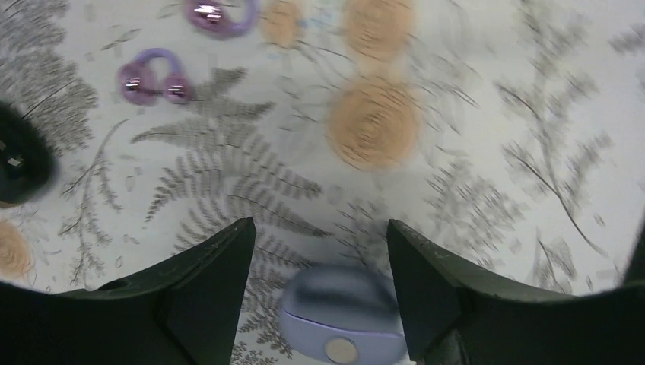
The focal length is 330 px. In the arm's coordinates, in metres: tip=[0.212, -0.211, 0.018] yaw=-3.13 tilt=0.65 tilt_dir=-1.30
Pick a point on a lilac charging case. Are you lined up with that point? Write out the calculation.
Lilac charging case: pixel (341, 328)
Where the gripper would land if lowered straight down: (323, 219)
Error right in the image ≈ 0.014 m
Error up in the image ≈ -0.039 m
Image right, in the arm's axes = (cos(yaw), sin(yaw)) = (cos(-3.13), sin(-3.13)) = (-1.000, -0.012)
Image up, in the arm's axes = (-sin(yaw), cos(yaw)) = (0.012, -1.000)
Move = error right * image right + error up * image up = 0.014 * (-1.000, -0.012) + (-0.039) * (0.012, -1.000) = (-0.014, 0.039) m
Goal = tip + move = (0.212, -0.211) + (-0.014, 0.039) = (0.198, -0.172) m
Distance to move = sqrt((-0.014)^2 + 0.039^2) = 0.041 m
Lined up (within 0.02 m)? 0.041 >= 0.02, so no
